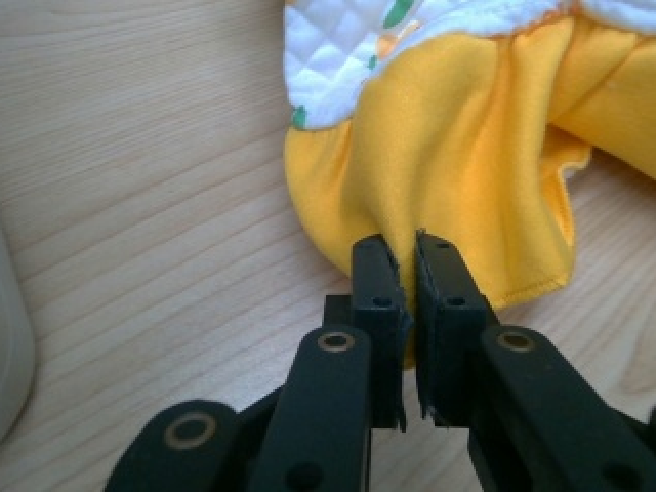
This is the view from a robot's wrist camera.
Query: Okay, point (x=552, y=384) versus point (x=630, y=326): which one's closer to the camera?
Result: Point (x=552, y=384).
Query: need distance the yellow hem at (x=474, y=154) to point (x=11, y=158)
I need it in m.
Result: 0.151 m.
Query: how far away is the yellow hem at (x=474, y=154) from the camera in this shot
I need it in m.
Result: 0.108 m.
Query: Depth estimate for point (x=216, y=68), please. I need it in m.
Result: 0.175 m.
